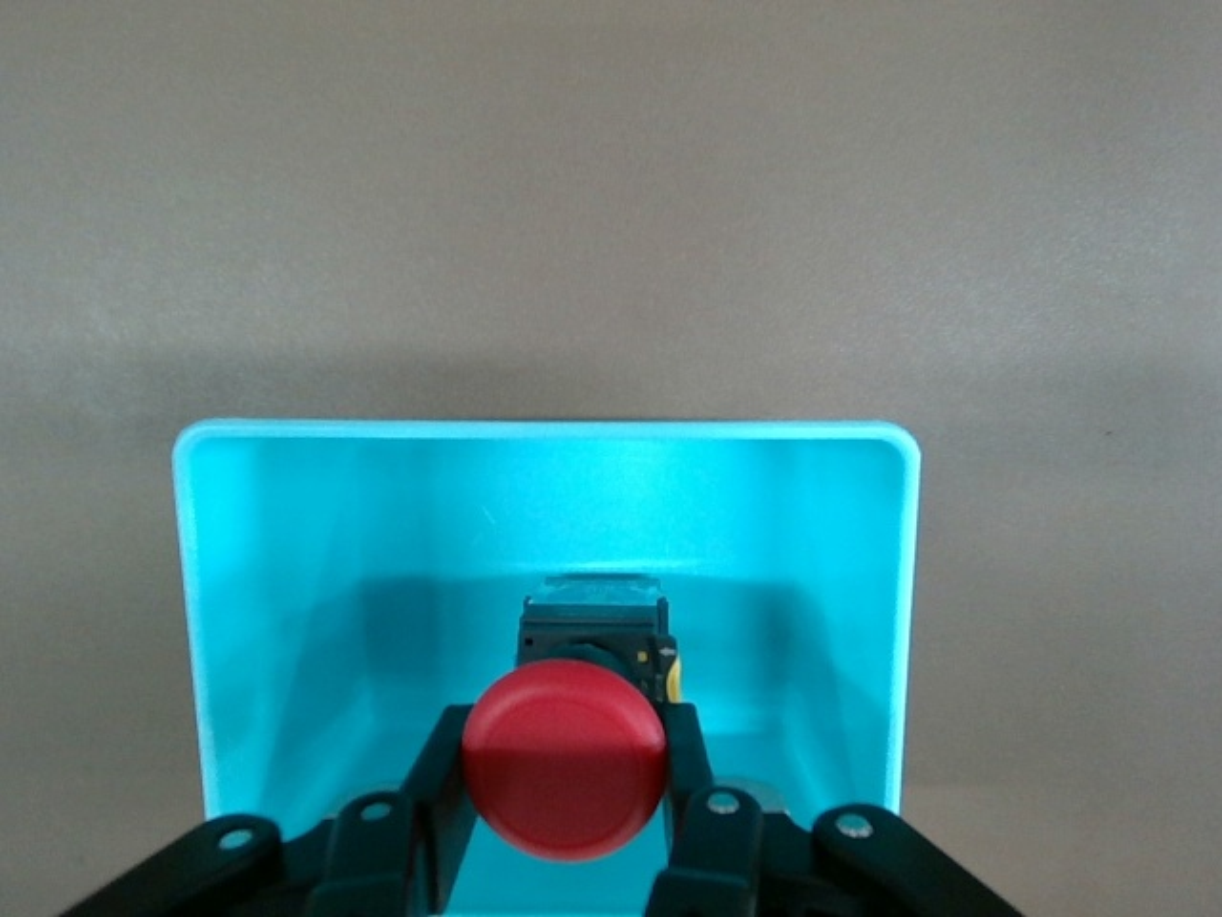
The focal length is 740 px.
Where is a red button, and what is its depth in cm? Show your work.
Location: (562, 740)
Endpoints: (463, 760), (665, 760)
Apparent size = 665 - 463 = 202 px
Physical size ≈ 3.7 cm
Distance = focal length * physical size / apparent size = 740 * 3.7 / 202 = 13.6 cm
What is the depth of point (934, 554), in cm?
21.2
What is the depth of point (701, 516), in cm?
21.0
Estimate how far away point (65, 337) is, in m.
0.208
